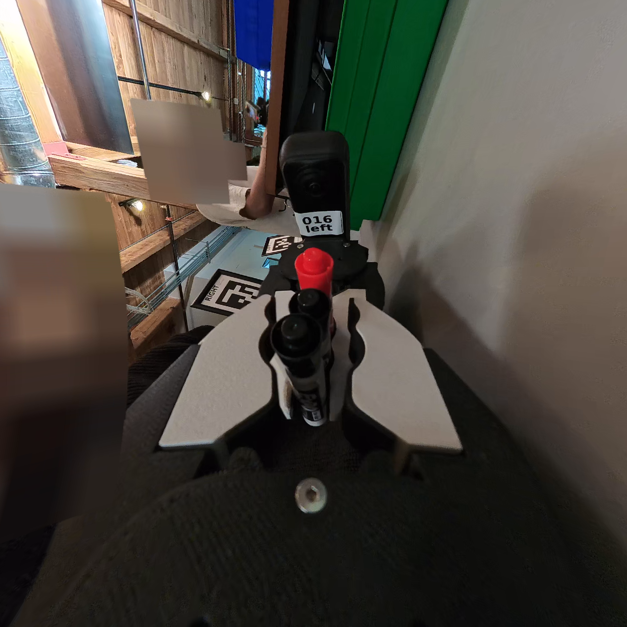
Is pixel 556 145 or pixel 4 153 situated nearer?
pixel 556 145

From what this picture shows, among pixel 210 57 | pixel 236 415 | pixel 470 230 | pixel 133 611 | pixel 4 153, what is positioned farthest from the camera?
pixel 210 57

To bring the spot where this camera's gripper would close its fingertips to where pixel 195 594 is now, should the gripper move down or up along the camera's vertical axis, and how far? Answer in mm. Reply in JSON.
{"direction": "down", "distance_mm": 49}

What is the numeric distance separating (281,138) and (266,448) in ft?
2.366

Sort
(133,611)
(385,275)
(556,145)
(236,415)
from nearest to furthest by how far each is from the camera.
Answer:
1. (133,611)
2. (236,415)
3. (556,145)
4. (385,275)

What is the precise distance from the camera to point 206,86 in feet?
14.939

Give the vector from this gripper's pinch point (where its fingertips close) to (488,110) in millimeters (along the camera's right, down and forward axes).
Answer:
(97, -106, 0)

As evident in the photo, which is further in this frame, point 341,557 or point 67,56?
point 67,56

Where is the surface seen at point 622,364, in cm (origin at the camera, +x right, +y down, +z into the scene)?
(7.3, 1.2, 6.2)

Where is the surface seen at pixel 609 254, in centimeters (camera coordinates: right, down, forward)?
(7.8, -1.5, 6.9)

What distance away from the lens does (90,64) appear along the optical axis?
178.8 centimetres

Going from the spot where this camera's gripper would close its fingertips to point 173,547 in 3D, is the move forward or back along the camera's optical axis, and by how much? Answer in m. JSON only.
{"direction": "back", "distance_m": 0.102}

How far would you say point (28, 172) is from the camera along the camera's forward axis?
1630 millimetres

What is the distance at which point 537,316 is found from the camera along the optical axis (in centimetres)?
8.7

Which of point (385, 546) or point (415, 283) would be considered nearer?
point (385, 546)

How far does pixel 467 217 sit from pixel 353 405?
0.131 metres

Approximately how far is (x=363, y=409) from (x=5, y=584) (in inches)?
12.61

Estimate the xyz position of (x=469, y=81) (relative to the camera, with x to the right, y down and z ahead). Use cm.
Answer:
(10.7, -15.9, 18.0)

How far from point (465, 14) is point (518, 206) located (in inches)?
8.97

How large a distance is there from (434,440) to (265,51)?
0.876 m

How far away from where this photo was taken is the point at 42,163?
1.671m

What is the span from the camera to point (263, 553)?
0.043 m

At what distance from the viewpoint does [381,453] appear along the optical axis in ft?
0.201

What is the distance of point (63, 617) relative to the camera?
0.037m

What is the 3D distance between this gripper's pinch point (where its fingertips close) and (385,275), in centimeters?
18.1

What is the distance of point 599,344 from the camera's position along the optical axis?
0.068 metres

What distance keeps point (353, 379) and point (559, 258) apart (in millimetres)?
76
